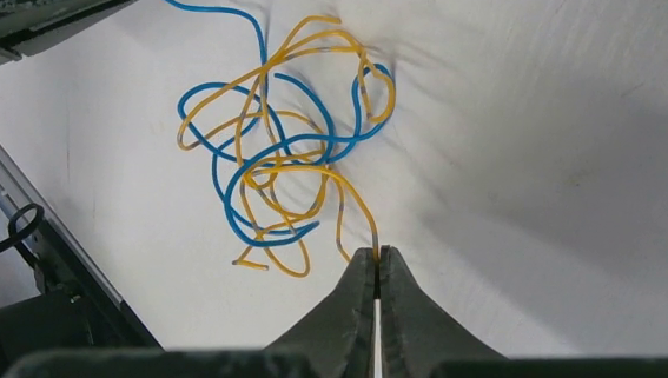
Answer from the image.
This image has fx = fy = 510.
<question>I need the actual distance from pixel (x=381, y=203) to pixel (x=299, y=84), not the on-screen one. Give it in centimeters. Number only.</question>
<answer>5.4</answer>
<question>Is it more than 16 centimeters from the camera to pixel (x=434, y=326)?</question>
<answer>No.</answer>
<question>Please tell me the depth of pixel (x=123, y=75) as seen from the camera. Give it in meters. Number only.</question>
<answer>0.283</answer>
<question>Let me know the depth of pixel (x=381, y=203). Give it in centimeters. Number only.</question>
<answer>17.5</answer>
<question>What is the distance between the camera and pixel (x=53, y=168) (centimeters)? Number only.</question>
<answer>39.5</answer>
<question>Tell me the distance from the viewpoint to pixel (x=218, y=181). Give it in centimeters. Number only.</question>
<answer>24.2</answer>
